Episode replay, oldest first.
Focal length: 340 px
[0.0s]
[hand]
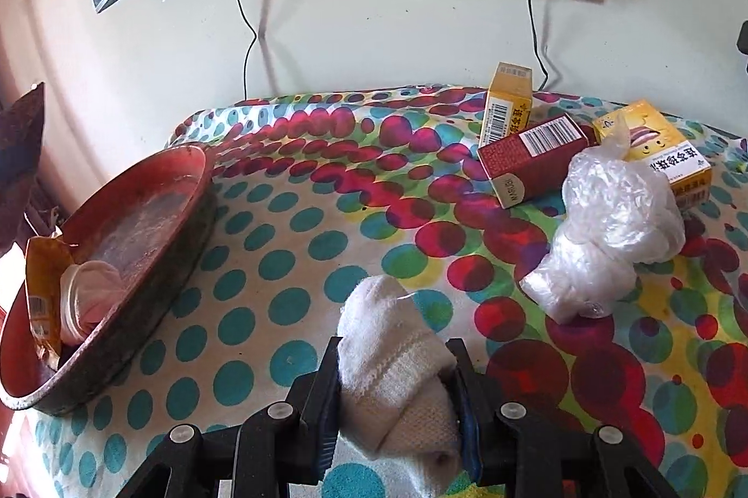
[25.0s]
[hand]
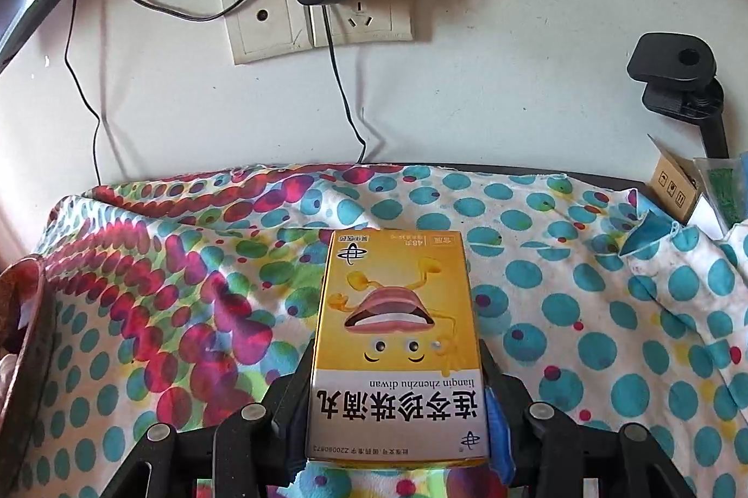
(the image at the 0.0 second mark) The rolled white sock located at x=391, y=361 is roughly 29 mm across.
